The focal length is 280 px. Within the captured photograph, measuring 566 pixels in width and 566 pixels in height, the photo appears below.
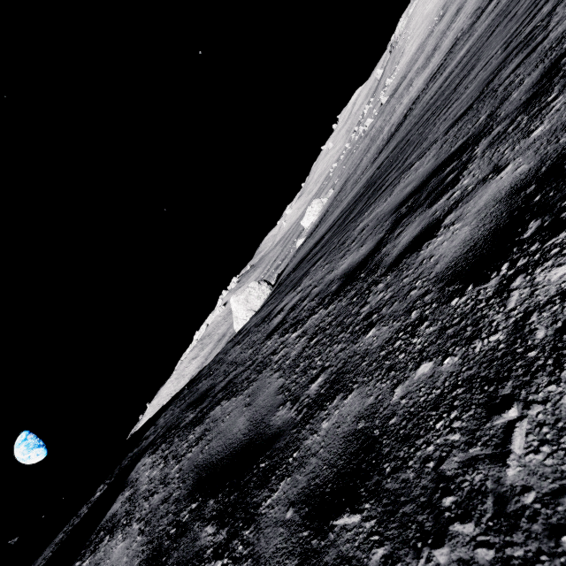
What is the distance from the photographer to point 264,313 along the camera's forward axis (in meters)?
8.96

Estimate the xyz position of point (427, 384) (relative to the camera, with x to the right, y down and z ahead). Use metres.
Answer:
(0.62, 0.43, 1.21)

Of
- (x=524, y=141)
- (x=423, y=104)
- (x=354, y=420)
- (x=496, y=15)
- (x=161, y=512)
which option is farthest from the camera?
(x=423, y=104)

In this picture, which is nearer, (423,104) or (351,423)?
(351,423)

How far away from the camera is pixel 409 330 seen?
5.36 ft

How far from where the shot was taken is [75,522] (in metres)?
5.44

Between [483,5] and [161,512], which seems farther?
[483,5]

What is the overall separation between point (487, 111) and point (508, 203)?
309cm

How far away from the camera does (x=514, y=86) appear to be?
3543 millimetres

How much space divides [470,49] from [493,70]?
14.9 meters

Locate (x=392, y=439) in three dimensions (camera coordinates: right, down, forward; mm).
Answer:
(436, 627, 1130)

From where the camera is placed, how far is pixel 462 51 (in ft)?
62.9

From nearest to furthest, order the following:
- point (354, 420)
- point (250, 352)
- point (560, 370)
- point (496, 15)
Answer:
1. point (560, 370)
2. point (354, 420)
3. point (250, 352)
4. point (496, 15)

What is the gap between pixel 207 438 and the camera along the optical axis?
3.32 meters

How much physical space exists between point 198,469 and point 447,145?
18.1 feet

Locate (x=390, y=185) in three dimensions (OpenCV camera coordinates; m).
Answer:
(2.46, -2.24, 6.48)

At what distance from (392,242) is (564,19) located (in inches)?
160

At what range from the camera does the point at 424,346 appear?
1416 millimetres

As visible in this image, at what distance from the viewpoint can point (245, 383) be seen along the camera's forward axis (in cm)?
402

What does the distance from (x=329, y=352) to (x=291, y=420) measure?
658mm

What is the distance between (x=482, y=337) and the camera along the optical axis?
1.14m

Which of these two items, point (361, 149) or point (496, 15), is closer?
point (496, 15)

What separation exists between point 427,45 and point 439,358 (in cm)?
7638
